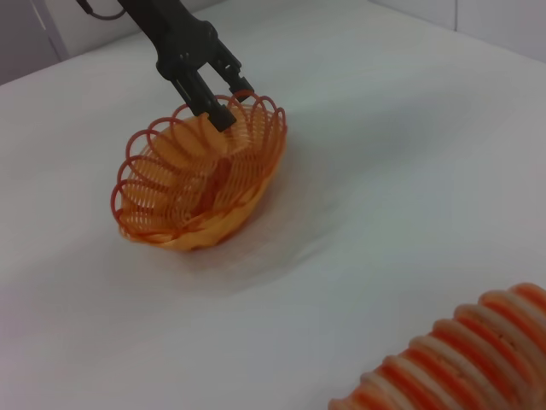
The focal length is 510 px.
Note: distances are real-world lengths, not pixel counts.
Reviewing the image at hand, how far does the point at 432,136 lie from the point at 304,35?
0.302 meters

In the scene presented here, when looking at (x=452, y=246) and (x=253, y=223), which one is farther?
(x=253, y=223)

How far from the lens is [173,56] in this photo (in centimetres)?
40.7

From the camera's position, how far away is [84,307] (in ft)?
1.211

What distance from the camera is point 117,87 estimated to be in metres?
0.669

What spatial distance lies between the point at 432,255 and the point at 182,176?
21.9 centimetres

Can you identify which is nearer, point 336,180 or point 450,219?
point 450,219

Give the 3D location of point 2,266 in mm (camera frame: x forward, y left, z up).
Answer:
(425, 224, -49)

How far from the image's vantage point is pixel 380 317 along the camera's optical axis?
31.0 cm

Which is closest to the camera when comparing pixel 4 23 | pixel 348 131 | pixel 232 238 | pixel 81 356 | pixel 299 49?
pixel 81 356

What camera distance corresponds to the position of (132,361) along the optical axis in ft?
1.059

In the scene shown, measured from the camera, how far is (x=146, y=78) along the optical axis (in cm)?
67.5

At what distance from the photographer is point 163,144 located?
44.8 cm

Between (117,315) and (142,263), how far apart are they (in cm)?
4.8

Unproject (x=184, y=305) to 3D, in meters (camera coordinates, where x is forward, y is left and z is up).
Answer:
(0.350, 0.064, -0.067)

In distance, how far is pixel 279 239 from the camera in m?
0.382

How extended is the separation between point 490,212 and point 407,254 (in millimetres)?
69

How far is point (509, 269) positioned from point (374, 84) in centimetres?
27.4

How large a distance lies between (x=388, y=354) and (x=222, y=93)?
39.1cm

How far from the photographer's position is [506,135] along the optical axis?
1.389 ft

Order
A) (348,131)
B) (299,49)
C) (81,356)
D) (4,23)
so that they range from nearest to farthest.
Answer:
(81,356) < (348,131) < (299,49) < (4,23)

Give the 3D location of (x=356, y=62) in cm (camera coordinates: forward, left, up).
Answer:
(58.4, -8.7, 16.1)

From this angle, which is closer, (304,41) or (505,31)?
(505,31)
